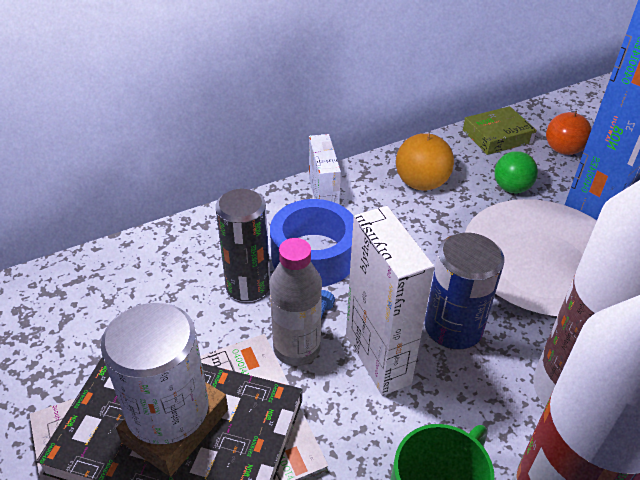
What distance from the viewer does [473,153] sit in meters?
0.988

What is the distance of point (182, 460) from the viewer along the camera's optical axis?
1.943ft

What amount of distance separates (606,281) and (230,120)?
30.74 inches

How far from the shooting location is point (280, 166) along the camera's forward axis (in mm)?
1301

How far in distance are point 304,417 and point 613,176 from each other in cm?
47.4

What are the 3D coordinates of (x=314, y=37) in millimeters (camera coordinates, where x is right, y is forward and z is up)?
(-10, 1149, 350)

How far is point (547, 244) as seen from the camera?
0.846 metres

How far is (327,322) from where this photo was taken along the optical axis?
2.479 ft

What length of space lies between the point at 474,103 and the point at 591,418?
1.112 meters

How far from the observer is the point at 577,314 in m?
0.591

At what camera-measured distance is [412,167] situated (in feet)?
2.888

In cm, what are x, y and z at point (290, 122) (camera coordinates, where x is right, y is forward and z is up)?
(-5.5, 124.3, 22.0)

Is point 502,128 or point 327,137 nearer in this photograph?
point 327,137

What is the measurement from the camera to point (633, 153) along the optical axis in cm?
77.4

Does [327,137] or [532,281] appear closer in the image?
[532,281]

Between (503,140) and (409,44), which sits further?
(409,44)

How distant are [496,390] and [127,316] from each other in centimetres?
38.6
